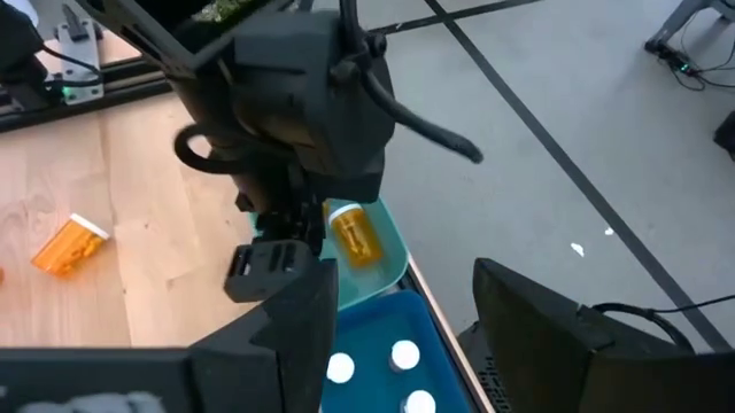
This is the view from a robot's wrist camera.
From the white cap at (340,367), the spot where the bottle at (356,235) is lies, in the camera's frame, 1.2 centimeters to the right, 11.6 centimeters up and 10.1 centimeters forward.
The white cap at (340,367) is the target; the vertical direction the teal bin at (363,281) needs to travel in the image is down.
